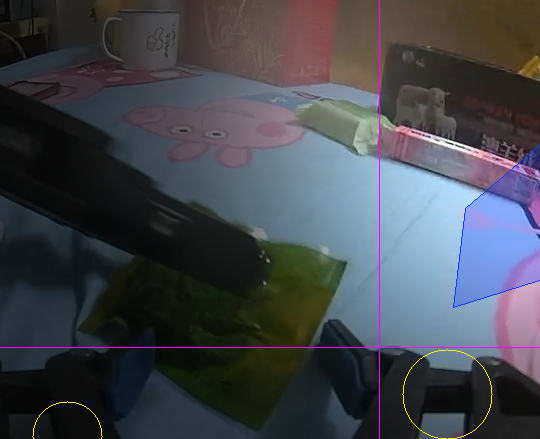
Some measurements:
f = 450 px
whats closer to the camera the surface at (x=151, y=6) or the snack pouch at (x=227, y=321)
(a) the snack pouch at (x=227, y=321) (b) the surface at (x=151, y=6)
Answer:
a
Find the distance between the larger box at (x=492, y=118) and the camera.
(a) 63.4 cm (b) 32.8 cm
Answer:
b
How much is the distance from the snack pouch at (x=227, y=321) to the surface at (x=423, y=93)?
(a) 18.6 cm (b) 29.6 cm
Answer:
b
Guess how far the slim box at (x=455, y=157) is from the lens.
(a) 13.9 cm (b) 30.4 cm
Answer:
b
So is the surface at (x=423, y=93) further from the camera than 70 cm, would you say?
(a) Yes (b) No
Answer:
b
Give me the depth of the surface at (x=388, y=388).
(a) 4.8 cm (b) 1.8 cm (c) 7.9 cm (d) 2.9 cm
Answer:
c
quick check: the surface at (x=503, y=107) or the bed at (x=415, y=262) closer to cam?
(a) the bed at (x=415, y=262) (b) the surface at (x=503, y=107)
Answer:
a
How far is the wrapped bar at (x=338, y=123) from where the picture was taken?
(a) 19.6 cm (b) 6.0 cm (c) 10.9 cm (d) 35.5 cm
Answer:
d
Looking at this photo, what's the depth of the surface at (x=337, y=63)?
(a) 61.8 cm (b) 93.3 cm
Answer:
a
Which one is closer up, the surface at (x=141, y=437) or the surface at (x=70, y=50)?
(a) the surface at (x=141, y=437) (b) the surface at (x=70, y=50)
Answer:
a
